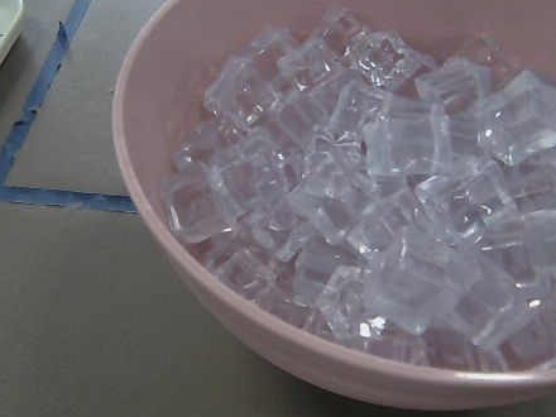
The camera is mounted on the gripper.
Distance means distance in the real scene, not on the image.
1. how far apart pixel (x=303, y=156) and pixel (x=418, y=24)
They're about 9.2 cm apart.
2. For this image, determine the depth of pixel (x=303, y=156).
Somewhere near 22.6 cm.
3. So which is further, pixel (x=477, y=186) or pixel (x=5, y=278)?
The more distant is pixel (x=5, y=278).
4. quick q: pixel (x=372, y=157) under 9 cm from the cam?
no
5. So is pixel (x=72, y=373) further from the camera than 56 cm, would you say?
no
